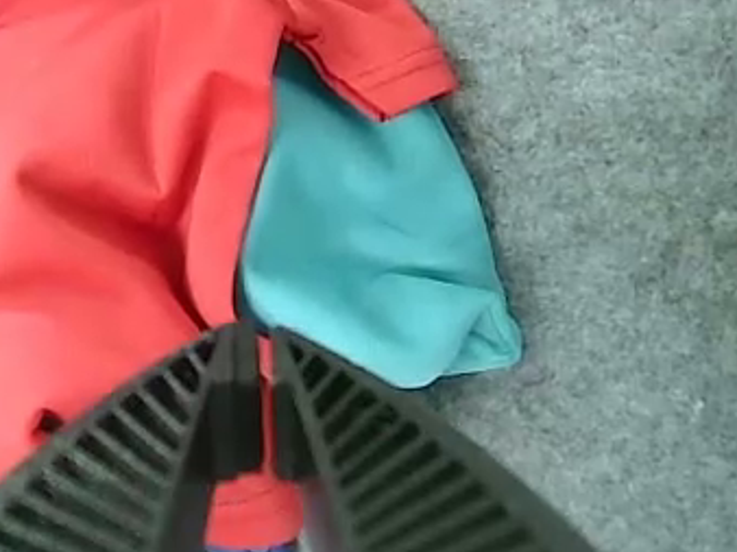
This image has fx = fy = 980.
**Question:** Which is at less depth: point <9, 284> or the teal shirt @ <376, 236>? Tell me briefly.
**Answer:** Out of point <9, 284> and the teal shirt @ <376, 236>, closest to the camera is point <9, 284>.

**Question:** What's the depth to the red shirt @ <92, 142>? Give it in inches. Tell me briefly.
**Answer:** The estimated depth of the red shirt @ <92, 142> from the camera is 10.2 inches.

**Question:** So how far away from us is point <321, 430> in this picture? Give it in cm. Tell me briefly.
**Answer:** Point <321, 430> has a depth from the camera of 11.1 centimetres.

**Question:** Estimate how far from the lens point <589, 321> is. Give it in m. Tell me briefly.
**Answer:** Measured from the camera, point <589, 321> is 0.318 metres away.

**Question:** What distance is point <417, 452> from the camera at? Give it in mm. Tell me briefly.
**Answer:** The distance from the camera to point <417, 452> is 107 millimetres.

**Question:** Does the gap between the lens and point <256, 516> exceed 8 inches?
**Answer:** Yes.

